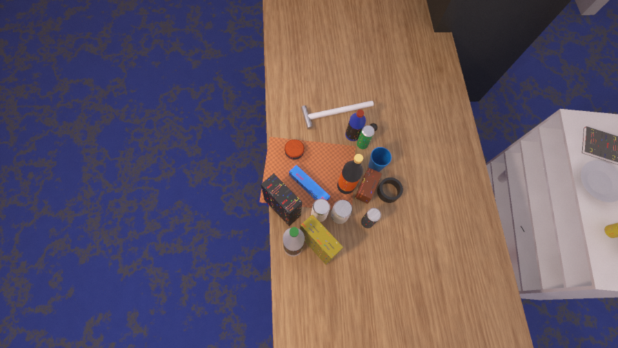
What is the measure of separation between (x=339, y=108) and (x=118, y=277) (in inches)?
60.41

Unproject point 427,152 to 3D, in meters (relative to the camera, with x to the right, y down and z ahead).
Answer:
(0.527, -0.094, 1.595)

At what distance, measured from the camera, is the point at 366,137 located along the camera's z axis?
4.818 feet

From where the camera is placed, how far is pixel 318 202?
4.466 feet

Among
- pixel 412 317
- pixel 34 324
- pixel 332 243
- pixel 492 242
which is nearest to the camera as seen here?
pixel 332 243

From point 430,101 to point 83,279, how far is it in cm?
207.0

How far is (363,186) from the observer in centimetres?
144.7

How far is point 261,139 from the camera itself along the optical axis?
234.3 centimetres

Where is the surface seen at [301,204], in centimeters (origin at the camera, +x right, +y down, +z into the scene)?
(-2.8, 10.7, 128.1)

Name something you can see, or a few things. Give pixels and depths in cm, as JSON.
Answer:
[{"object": "box", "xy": [281, 199], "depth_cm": 127.1}, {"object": "can", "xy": [370, 217], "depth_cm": 133.9}, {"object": "bottle", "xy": [350, 175], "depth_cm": 132.0}]

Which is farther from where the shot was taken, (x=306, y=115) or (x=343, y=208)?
(x=306, y=115)

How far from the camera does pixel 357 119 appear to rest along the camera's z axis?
57.14 inches

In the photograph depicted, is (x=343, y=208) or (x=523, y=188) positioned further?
(x=523, y=188)

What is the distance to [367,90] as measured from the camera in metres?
1.696

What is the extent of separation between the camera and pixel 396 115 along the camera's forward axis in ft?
5.428

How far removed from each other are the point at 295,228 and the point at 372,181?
1.499 ft

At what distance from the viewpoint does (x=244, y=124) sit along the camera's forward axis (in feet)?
7.793

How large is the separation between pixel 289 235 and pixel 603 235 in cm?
126.6
